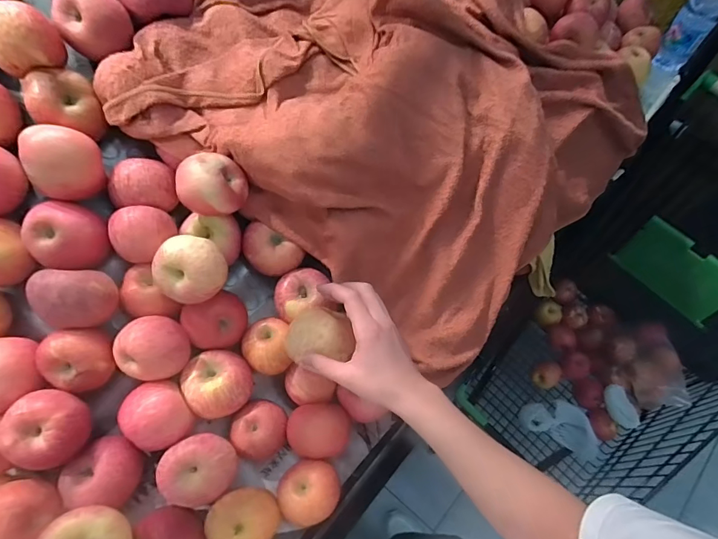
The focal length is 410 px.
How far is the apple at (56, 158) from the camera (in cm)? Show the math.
Edge pixels: (19, 161), (103, 161)
Actual size ≈ 9.3 cm
Apparent size = 103 - 19 = 84 px
Depth = focal length * actual size / apparent size = 410 * 9.3 / 84 = 45.4 cm
